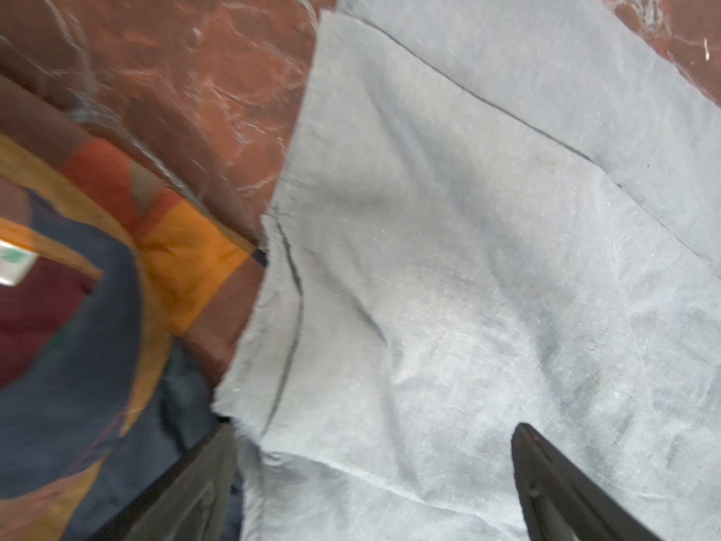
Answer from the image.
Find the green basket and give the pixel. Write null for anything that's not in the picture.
null
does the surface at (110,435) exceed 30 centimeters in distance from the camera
no
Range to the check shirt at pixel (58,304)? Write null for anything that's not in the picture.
11.9 centimeters
